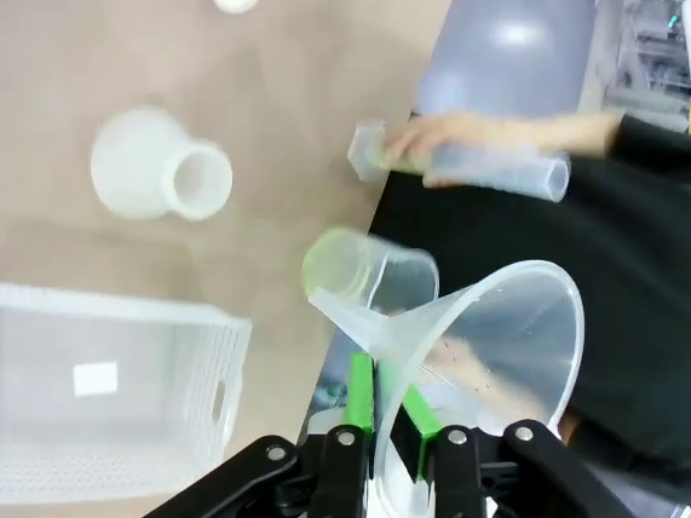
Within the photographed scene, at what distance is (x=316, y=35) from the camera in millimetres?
477

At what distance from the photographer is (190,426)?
497mm

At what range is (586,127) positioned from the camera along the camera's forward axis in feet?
1.704

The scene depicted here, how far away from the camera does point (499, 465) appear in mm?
97

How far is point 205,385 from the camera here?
0.484m

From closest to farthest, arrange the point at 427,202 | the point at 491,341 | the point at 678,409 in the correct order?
the point at 491,341 < the point at 678,409 < the point at 427,202

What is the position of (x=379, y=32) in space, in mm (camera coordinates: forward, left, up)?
(533, -42, 304)

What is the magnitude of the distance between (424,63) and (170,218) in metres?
0.422

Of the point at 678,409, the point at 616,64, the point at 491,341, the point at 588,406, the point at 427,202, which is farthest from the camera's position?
the point at 616,64

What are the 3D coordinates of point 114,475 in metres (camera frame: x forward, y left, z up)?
(0.399, 0.260, -0.236)

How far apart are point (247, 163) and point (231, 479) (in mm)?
423

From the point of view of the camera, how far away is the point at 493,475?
9.7 cm

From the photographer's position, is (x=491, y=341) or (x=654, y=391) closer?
(x=491, y=341)

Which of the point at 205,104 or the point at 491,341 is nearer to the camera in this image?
the point at 491,341

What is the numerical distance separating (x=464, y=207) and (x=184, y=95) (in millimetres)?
354

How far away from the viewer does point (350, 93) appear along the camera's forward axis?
53.5 cm

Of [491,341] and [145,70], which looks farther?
[145,70]

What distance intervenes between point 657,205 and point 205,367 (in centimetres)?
54.7

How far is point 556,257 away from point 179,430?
500 millimetres

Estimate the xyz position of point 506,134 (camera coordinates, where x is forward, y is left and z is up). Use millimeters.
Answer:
(491, -193, 151)

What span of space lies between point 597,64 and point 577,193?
12.164 feet

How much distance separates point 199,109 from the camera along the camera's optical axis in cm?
41.6

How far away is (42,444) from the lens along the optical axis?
1.225ft
